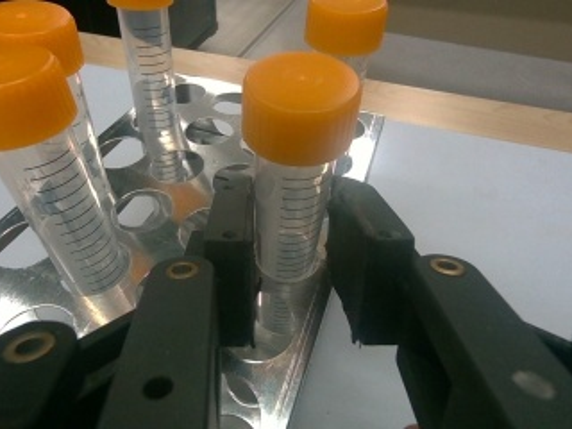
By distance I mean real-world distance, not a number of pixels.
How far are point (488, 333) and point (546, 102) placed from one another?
2.091m

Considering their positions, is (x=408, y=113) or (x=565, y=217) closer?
(x=565, y=217)

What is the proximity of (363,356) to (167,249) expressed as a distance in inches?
4.16

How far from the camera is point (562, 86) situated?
1871mm

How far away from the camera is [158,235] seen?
11.0 cm

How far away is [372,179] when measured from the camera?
0.253 m

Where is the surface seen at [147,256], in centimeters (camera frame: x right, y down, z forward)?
(-3.7, 1.1, 10.2)

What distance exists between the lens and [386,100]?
35.9 centimetres

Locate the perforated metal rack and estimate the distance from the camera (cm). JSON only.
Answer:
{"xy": [20, 286], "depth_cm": 9.8}

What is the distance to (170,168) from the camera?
134mm

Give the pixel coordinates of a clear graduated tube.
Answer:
(292, 210)

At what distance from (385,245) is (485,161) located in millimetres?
236

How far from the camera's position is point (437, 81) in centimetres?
183.8

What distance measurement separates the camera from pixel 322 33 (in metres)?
0.103

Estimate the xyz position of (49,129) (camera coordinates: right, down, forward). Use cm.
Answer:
(-4.3, -1.5, 6.7)

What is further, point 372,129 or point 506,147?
point 506,147

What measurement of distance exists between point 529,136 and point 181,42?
1601 millimetres

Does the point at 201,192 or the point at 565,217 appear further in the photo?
the point at 565,217

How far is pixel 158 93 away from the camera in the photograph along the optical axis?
5.56 inches
